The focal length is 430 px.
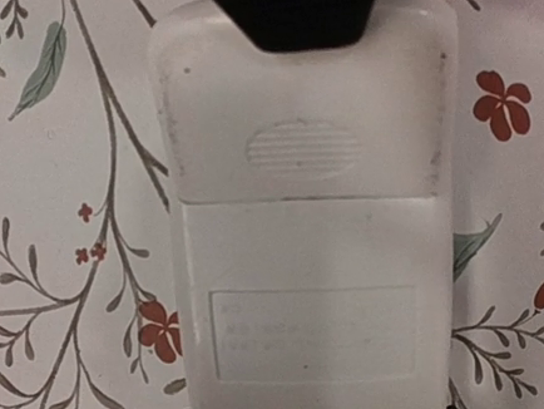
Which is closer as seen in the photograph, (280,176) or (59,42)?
(280,176)

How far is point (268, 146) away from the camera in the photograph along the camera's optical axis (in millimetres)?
73

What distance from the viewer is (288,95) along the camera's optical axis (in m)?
0.071

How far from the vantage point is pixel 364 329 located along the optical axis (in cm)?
7.4

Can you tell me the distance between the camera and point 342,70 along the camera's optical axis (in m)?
0.069

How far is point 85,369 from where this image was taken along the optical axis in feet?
0.322

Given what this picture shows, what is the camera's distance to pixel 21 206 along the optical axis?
3.84 inches

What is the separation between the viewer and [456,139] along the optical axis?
9.0 cm

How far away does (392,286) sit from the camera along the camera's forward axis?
7.3 centimetres

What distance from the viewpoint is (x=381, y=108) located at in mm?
70

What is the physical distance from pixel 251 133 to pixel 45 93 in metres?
0.061

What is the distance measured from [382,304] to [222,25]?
0.056m

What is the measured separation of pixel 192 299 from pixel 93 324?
0.123 feet

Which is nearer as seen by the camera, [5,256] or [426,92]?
[426,92]

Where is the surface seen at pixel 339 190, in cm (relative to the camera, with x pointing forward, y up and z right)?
(7.4, 0.3, 1.2)

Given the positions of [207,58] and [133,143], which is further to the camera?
[133,143]

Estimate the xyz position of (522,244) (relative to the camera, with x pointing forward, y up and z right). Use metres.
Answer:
(0.090, -0.009, 0.059)

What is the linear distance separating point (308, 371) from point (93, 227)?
0.195 feet

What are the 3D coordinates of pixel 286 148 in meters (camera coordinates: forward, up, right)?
(0.073, 0.010, 0.002)

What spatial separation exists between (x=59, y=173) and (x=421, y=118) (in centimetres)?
8.3

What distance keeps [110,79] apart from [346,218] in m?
0.064
